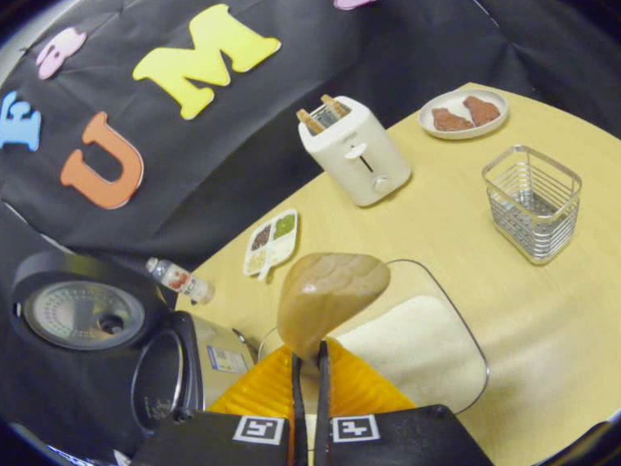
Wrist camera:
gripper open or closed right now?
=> The gripper is closed on a wooden object.
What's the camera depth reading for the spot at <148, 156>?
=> roughly 65 cm
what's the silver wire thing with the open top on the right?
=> It's a metal wire basket.
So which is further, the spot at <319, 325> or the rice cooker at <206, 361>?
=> the rice cooker at <206, 361>
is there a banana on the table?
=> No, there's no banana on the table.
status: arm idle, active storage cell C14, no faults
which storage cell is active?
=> The active storage cell is C14.
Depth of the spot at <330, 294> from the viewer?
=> roughly 9 cm
